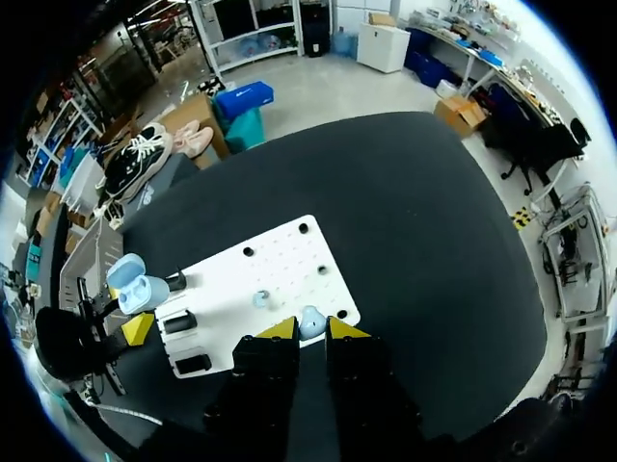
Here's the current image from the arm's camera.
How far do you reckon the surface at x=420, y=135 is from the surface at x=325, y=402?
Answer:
495 mm
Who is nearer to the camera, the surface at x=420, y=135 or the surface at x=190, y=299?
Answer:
the surface at x=190, y=299
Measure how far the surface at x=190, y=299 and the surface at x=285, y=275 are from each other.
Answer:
151 mm
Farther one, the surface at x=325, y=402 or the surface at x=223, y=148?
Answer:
the surface at x=223, y=148
